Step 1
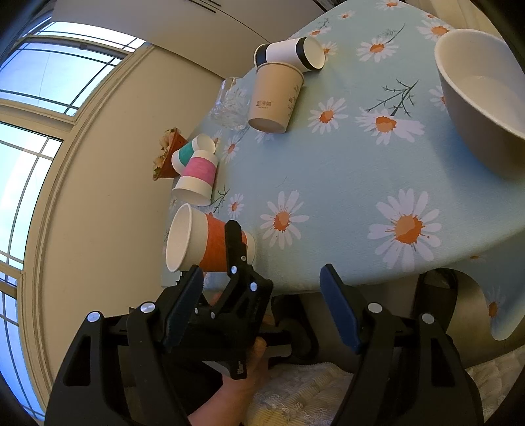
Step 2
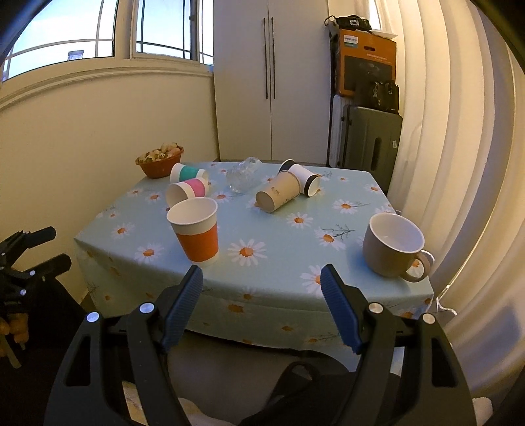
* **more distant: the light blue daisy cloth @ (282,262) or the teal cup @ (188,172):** The teal cup
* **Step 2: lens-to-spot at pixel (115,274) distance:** 14.4 inches
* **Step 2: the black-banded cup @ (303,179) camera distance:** 17.9 inches
